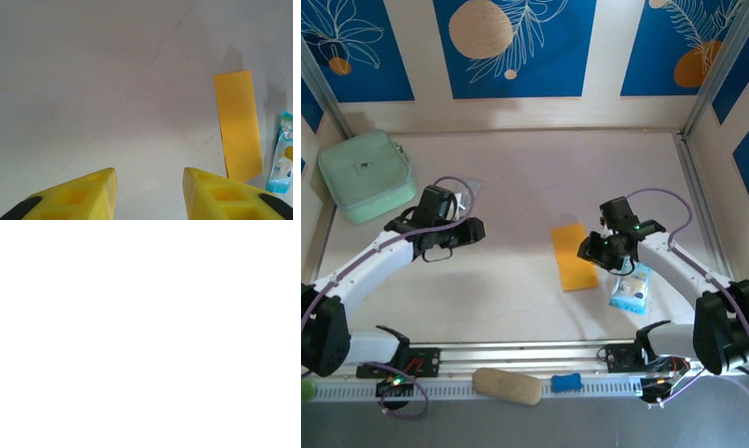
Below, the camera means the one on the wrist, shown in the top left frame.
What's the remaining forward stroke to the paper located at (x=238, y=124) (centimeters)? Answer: 21.1 centimeters.
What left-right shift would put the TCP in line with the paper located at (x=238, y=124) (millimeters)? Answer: 162 millimeters right.
